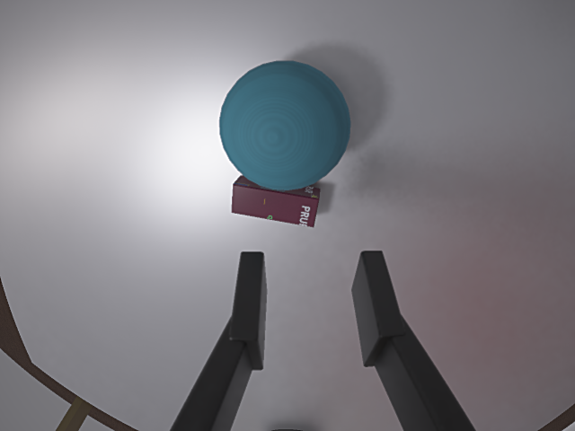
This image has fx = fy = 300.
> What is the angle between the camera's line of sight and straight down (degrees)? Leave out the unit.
27
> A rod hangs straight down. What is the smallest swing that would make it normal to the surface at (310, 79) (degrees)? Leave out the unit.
56
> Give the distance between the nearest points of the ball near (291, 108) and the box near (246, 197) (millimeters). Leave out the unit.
12
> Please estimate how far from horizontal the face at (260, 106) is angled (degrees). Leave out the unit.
23
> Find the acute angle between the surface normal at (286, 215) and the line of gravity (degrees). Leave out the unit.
0
